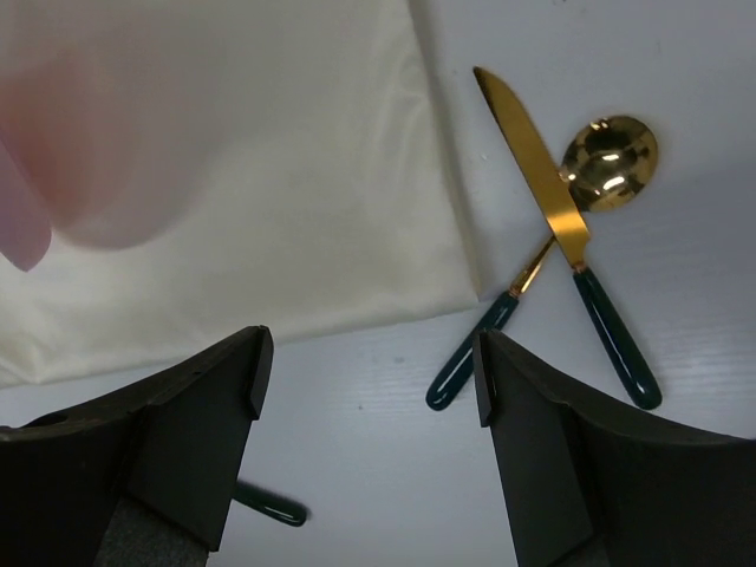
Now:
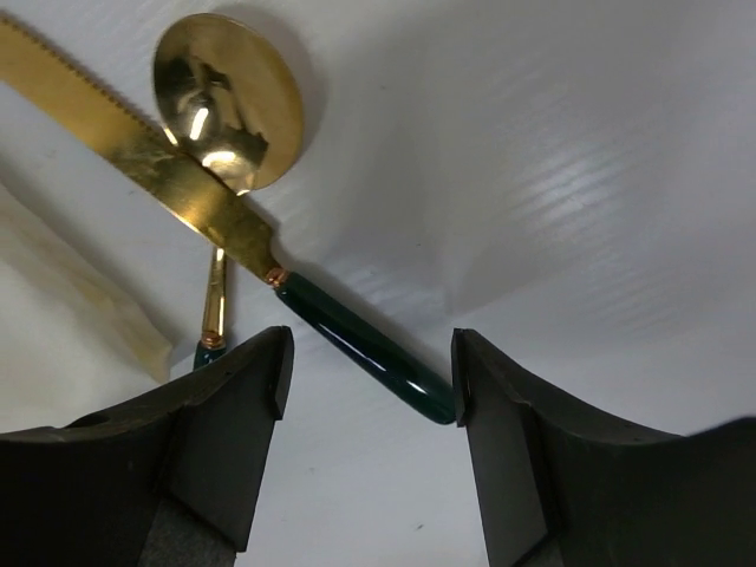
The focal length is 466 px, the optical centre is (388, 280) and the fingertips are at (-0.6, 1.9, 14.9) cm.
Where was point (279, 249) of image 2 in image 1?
[588, 251]
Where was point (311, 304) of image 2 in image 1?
[592, 289]
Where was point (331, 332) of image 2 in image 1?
[596, 312]
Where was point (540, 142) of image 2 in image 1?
out of view
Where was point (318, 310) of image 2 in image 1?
[594, 294]
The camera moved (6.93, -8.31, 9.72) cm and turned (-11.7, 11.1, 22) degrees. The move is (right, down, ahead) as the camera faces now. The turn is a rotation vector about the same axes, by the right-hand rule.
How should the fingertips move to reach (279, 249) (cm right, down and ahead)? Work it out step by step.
In image 1: (588, 251)
Lens distortion: small
With the camera's turn undone = (588, 251) rotated by (11.7, -11.1, -22) degrees = (454, 103)
Parallax in x = 454 − 279 = 175 px
Pixels from centre = 454 − 388 = 66 px
Depth = (focal length × move right − pixels from centre × move ahead) ÷ parallax = (466 × 6.93 − 66 × 9.72) ÷ 175 = (3229.38 − 641.52) ÷ 175 = 2587.86 ÷ 175 = 14.8 cm
Right of the camera = (x − centre x) × depth ÷ focal length = (279 − 388) × 14.8 ÷ 466 = -3.5 cm
Down from the camera = (y − centre y) × depth ÷ focal length = (249 − 280) × 14.8 ÷ 466 = -1.0 cm
Offset = (right, down, depth) − fingertips = (-3.5, -1.0, 14.8) − (-0.6, 1.9, 14.9) = (-2.9, -2.9, -0.1) cm
Between the fingers? no
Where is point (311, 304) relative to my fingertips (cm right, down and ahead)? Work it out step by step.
In image 1: (592, 289)
Lens distortion: small
With the camera's turn undone = (592, 289) rotated by (11.7, -11.1, -22) degrees = (469, 139)
Parallax in y = 139 − 304 = -165 px
Pixels from centre = 139 − 280 = -141 px
Depth = (focal length × move down − pixels from centre × move ahead) ÷ parallax = (466 × (-8.31) − (-141) × 9.72) ÷ (-165) = (-3872.46 − (-1370.52)) ÷ (-165) = -2501.94 ÷ (-165) = 15.2 cm
Right of the camera = (x − centre x) × depth ÷ focal length = (311 − 388) × 15.2 ÷ 466 = -2.5 cm
Down from the camera = (y − centre y) × depth ÷ focal length = (304 − 280) × 15.2 ÷ 466 = 0.8 cm
Offset = (right, down, depth) − fingertips = (-2.5, 0.8, 15.2) − (-0.6, 1.9, 14.9) = (-1.9, -1.1, 0.3) cm
Between the fingers? maybe
